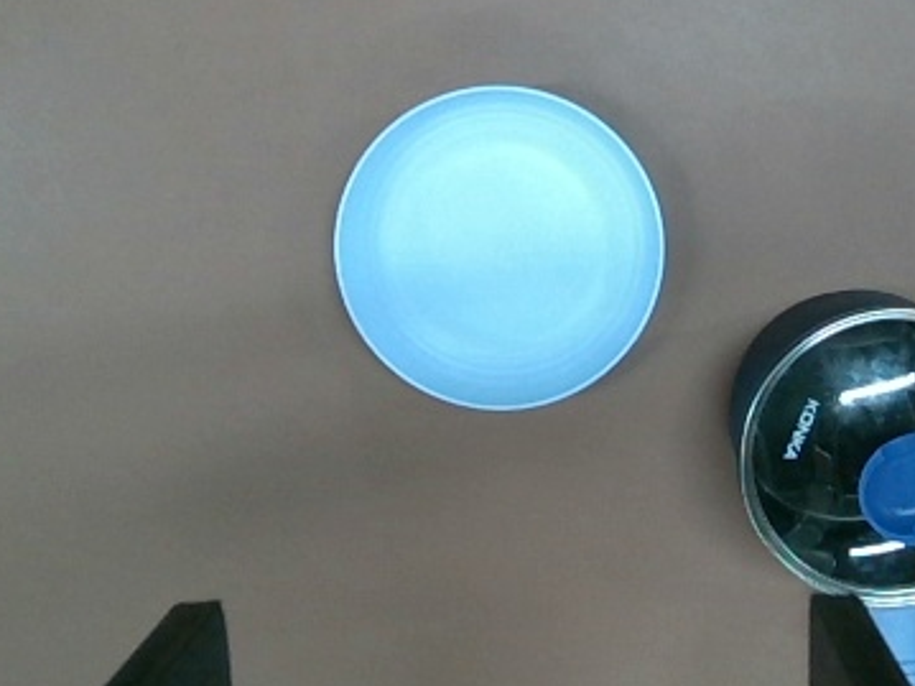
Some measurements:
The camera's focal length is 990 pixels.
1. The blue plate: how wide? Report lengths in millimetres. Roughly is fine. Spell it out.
One hundred ninety-nine millimetres.
